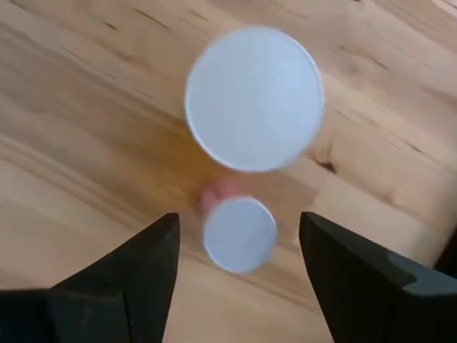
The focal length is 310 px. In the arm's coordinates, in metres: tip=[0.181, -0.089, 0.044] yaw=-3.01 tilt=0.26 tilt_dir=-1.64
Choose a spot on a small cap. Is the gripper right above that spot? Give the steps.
Small cap: pixel (239, 234)
Where the gripper would land: (243, 222)
Gap right in the picture ≈ -0.002 m
Gap up in the picture ≈ -0.005 m
Picture right, in the arm's axes = (cos(yaw), sin(yaw)) = (cos(-3.01), sin(-3.01)) = (-0.991, -0.131)
Picture up, in the arm's axes = (-sin(yaw), cos(yaw)) = (0.131, -0.991)
Move = gap right · picture right + gap up · picture up = -0.002 · (-0.991, -0.131) + (-0.005) · (0.131, -0.991) = (0.001, 0.005) m
Target = tip + move = (0.181, -0.089) + (0.001, 0.005) = (0.182, -0.084) m
Distance to move = √(0.001² + 0.005²) = 0.005 m
Lined up (within 0.02 m)? 0.005 < 0.02, so yes
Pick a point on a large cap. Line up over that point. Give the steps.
Large cap: pixel (254, 98)
Where the gripper would land: (243, 222)
Gap right in the picture ≈ 0.002 m
Gap up in the picture ≈ 0.042 m
Picture right, in the arm's axes = (cos(yaw), sin(yaw)) = (cos(-3.01), sin(-3.01)) = (-0.991, -0.131)
Picture up, in the arm's axes = (-sin(yaw), cos(yaw)) = (0.131, -0.991)
Move = gap right · picture right + gap up · picture up = 0.002 · (-0.991, -0.131) + 0.042 · (0.131, -0.991) = (0.004, -0.042) m
Target = tip + move = (0.181, -0.089) + (0.004, -0.042) = (0.185, -0.131) m
Distance to move = √(0.004² + (-0.042)²) = 0.042 m
Lined up before moving (within 0.02 m)? 0.042 ≥ 0.02, so no
